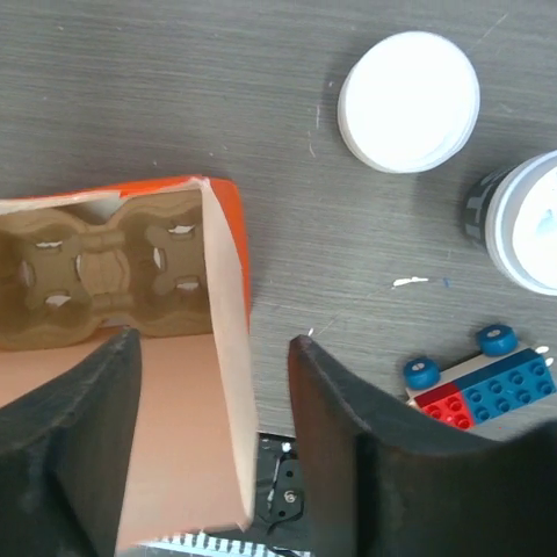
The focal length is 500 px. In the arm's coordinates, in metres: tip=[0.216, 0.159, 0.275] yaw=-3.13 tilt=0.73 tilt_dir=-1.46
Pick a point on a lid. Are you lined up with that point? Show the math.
Lid: pixel (409, 99)
Where the gripper would land if lowered vertically: (246, 258)
Offset right in the image: about 0.114 m
Offset up in the image: about 0.116 m
Image right, in the arm's axes = (cos(yaw), sin(yaw)) = (cos(-3.13), sin(-3.13)) = (-1.000, -0.012)
Image up, in the arm's axes = (-sin(yaw), cos(yaw)) = (0.012, -1.000)
Move = offset right * image right + offset up * image up = 0.114 * (-1.000, -0.012) + 0.116 * (0.012, -1.000) = (-0.113, -0.117) m
Target = tip + move = (0.216, 0.159) + (-0.113, -0.117) = (0.103, 0.042) m
Distance to move = sqrt((-0.113)^2 + (-0.117)^2) = 0.163 m
Lined up (within 0.02 m)? 0.163 >= 0.02, so no
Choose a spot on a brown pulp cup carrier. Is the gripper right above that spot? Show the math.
Brown pulp cup carrier: pixel (64, 275)
Where the gripper would land if lowered vertically: (246, 258)
Offset right in the image: about -0.143 m
Offset up in the image: about -0.012 m
Image right, in the arm's axes = (cos(yaw), sin(yaw)) = (cos(-3.13), sin(-3.13)) = (-1.000, -0.012)
Image up, in the arm's axes = (-sin(yaw), cos(yaw)) = (0.012, -1.000)
Move = offset right * image right + offset up * image up = -0.143 * (-1.000, -0.012) + (-0.012) * (0.012, -1.000) = (0.143, 0.014) m
Target = tip + move = (0.216, 0.159) + (0.143, 0.014) = (0.359, 0.173) m
Distance to move = sqrt(0.143^2 + 0.014^2) = 0.144 m
Lined up (within 0.02 m)? 0.144 >= 0.02, so no
